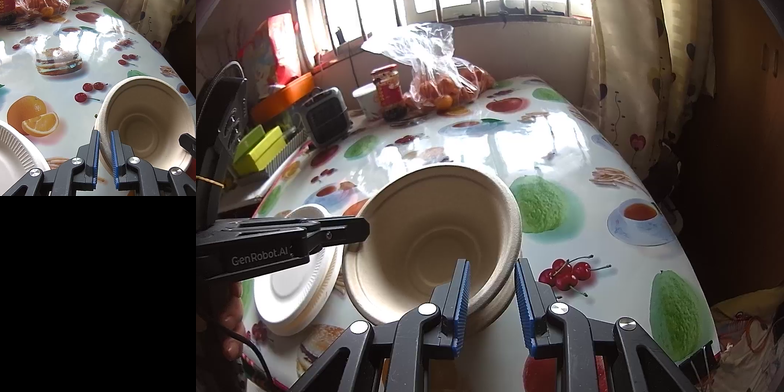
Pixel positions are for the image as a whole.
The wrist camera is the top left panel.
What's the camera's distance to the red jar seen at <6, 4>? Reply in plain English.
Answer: 24.4 cm, roughly.
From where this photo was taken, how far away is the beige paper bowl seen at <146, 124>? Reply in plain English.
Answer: 17.8 cm from the camera.
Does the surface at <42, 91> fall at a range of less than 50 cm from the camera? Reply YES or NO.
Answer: YES
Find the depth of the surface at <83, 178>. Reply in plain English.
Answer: Around 6.9 cm.
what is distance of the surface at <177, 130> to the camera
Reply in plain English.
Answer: 15.5 cm, roughly.
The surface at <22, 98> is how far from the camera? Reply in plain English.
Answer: I'd estimate 19.4 cm.
